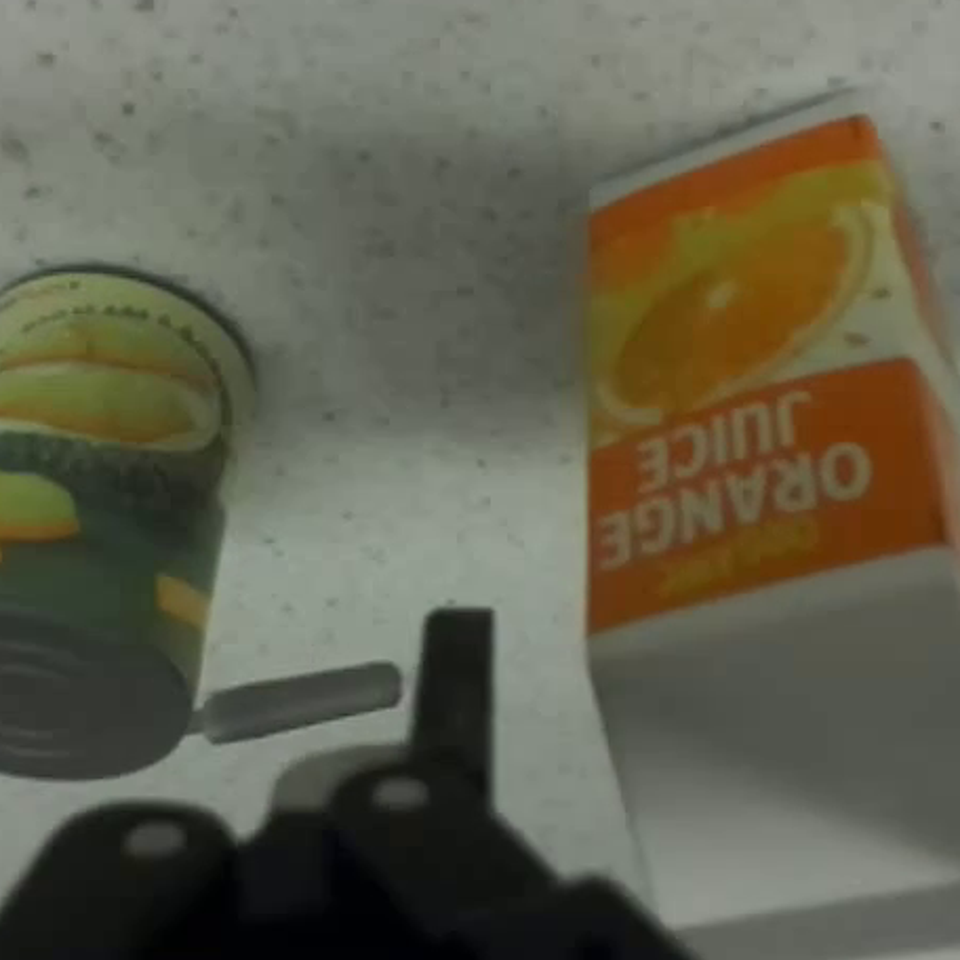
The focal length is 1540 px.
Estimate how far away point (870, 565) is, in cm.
15.0
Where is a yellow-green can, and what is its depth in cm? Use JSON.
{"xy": [70, 516], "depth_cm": 19.7}
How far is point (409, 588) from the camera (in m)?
0.285
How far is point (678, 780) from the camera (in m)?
0.159
